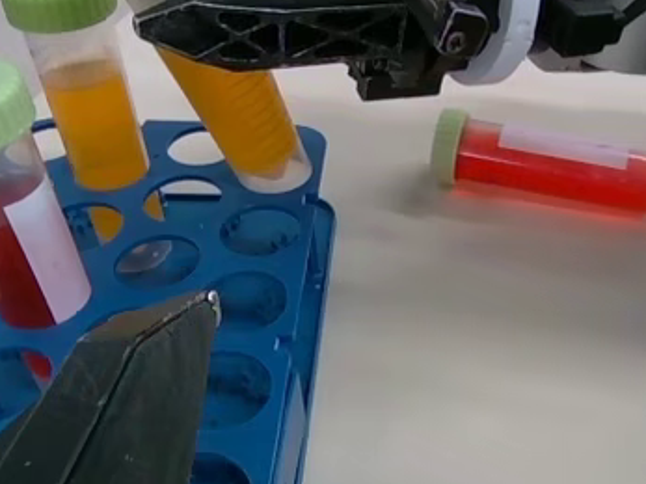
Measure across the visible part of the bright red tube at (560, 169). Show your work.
Physical size ≈ 2.9 cm
Edge pixels: (553, 203), (567, 138)
Size in pixels = sqrt((567 - 553)^2 + (203 - 138)^2) = 66 px
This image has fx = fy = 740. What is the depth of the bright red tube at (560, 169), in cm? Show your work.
Distance from the camera = focal length * physical size / size in pixels = 740 * 2.9 / 66 = 32.5 cm
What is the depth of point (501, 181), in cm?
32.8
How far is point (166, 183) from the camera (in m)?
0.273
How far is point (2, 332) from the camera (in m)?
0.217
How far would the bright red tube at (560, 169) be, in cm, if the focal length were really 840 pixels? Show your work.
Distance from the camera = focal length * physical size / size in pixels = 840 * 2.9 / 66 = 36.9 cm
